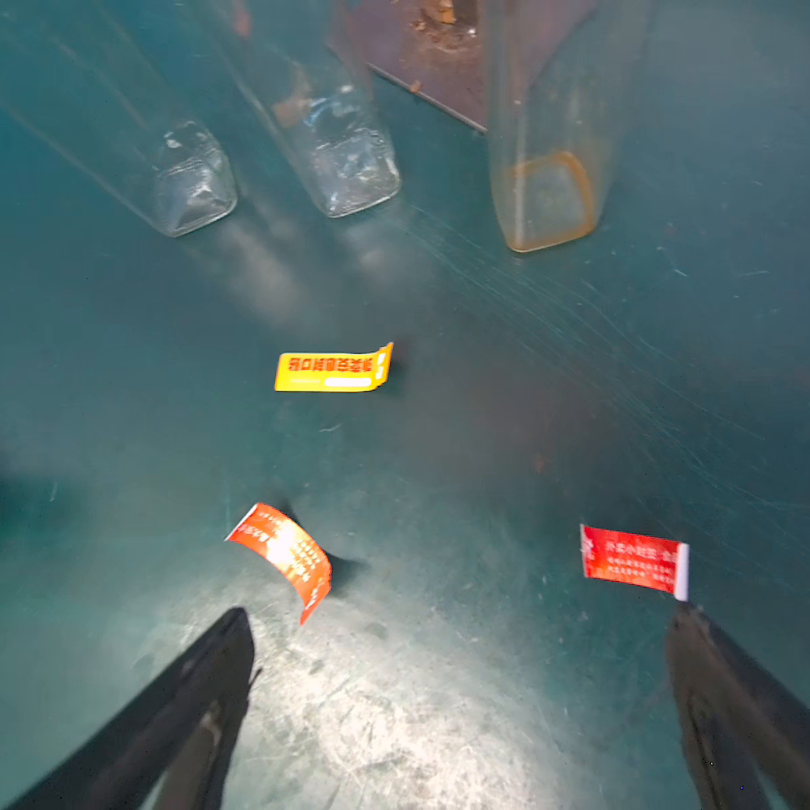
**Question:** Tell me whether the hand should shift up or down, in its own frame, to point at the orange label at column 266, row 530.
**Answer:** down

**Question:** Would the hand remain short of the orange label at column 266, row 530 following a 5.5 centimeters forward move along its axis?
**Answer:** yes

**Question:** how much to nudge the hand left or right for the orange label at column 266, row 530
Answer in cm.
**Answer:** left: 9.5 centimeters

